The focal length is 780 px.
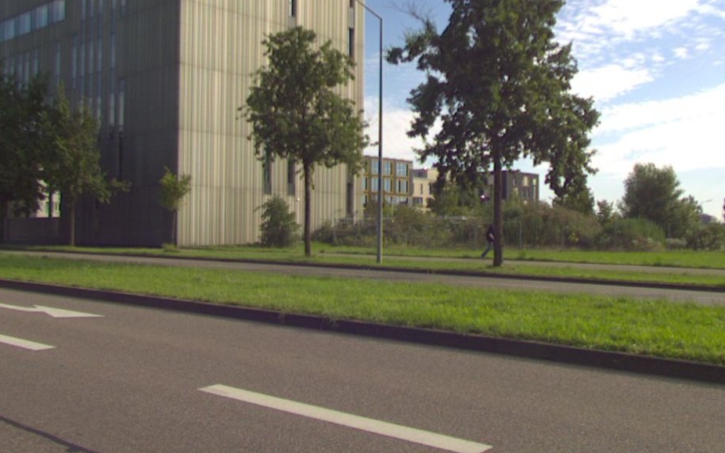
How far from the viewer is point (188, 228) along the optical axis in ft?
171

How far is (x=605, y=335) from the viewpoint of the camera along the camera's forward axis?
8192 mm

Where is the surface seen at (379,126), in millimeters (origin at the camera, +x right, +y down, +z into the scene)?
(678, -3822, 30393)

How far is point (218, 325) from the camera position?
36.1 ft

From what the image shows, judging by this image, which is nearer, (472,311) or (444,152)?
(472,311)

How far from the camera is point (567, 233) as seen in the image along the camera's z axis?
5831 centimetres

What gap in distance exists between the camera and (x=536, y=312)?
10.4 meters

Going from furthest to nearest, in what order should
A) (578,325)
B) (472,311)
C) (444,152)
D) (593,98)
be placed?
(444,152)
(593,98)
(472,311)
(578,325)

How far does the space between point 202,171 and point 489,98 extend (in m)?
32.8

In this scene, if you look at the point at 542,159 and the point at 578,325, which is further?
the point at 542,159

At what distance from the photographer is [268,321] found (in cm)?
1085

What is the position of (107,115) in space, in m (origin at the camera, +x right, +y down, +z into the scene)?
(-18.78, -8.01, 57.83)

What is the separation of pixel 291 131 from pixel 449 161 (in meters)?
8.47

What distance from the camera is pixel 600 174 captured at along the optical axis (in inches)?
1021

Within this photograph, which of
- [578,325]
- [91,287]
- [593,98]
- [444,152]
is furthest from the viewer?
[444,152]

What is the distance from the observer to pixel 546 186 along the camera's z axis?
25.6m

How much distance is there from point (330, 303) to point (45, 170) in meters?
41.2

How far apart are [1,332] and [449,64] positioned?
58.0 ft

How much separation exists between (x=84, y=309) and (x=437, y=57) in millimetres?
16753

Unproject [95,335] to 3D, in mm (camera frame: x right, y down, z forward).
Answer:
(-3432, 1355, 10223)

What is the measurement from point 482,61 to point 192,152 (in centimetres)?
3119

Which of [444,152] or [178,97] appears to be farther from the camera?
[178,97]

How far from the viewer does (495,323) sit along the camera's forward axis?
362 inches
